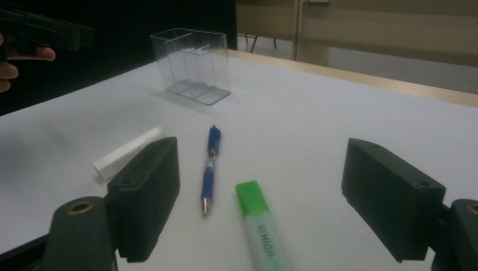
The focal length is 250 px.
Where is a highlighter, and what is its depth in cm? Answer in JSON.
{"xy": [270, 256], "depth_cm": 18.2}
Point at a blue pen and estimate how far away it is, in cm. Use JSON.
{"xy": [214, 132], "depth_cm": 32.7}
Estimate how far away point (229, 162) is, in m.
0.293
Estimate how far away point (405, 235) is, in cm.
6.5
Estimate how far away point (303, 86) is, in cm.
44.2
